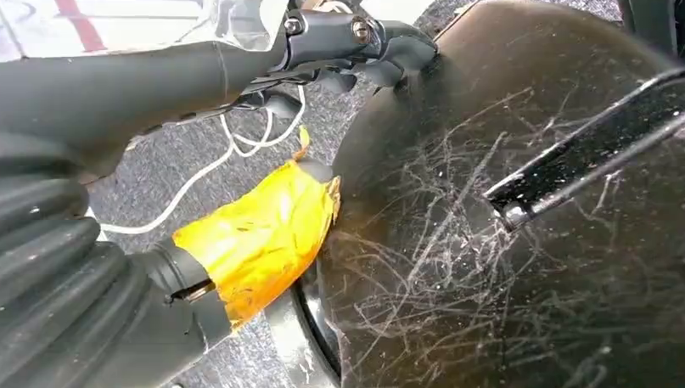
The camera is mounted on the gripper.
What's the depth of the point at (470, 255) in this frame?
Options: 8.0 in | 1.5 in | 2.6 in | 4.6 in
2.6 in
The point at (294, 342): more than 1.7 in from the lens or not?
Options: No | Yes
Yes
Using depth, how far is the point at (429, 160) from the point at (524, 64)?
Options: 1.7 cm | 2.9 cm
2.9 cm
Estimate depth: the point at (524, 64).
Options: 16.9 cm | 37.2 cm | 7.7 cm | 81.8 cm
7.7 cm
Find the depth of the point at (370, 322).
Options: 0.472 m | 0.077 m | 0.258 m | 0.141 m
0.077 m
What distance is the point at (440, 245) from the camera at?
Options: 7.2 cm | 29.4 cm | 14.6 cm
7.2 cm
